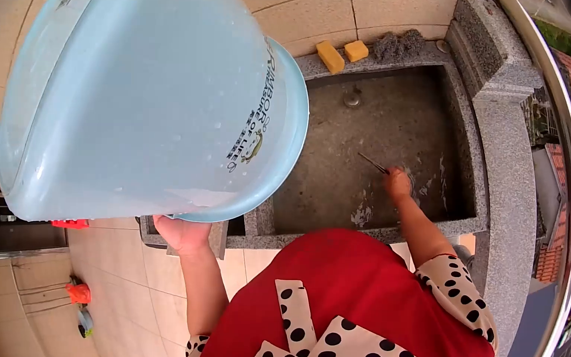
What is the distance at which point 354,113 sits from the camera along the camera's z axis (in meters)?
0.748

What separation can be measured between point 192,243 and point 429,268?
0.363m

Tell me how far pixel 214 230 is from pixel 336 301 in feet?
1.660

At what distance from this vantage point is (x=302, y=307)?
23.6 centimetres

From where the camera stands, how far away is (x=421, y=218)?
0.419m

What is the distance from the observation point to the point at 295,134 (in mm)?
299

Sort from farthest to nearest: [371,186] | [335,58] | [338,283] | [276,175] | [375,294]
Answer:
1. [371,186]
2. [335,58]
3. [276,175]
4. [338,283]
5. [375,294]

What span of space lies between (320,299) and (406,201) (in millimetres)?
362

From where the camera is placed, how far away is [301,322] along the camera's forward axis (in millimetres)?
216

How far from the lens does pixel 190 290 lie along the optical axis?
12.50 inches

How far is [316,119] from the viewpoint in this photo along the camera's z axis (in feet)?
2.579

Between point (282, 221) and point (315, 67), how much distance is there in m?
0.502

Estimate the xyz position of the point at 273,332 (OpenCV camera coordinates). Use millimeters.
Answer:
(-12, 172, 215)

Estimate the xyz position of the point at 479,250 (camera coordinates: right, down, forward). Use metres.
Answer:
(0.560, 0.194, 0.456)

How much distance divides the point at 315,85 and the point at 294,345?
30.57 inches

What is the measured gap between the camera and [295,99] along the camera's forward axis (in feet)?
0.981

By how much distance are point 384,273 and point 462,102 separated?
1.725 feet

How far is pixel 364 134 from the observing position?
735mm

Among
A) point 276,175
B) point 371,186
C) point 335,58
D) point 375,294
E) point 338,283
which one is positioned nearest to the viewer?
point 375,294

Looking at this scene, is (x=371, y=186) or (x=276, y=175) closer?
(x=276, y=175)

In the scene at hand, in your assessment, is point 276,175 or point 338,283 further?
point 276,175

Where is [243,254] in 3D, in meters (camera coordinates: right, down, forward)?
(-0.295, 0.534, 1.542)
